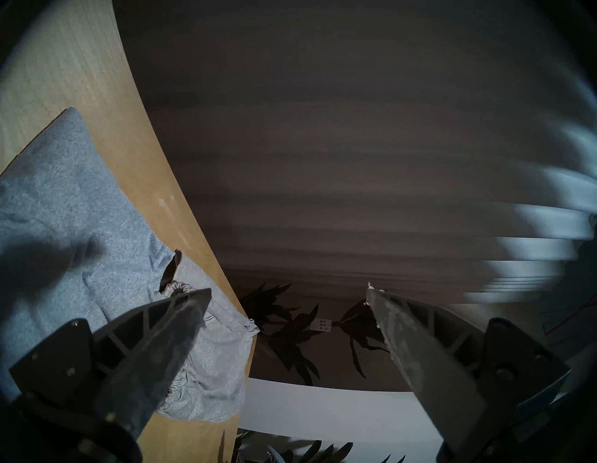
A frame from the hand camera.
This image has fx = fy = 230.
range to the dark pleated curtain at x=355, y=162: 823 millimetres.
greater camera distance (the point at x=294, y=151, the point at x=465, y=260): The point at x=465, y=260.
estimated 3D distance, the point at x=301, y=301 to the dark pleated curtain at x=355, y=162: 1016 millimetres.
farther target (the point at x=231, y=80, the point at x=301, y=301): The point at x=301, y=301.
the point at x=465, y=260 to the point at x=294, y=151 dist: 1132 millimetres.
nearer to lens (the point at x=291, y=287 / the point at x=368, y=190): The point at x=368, y=190.
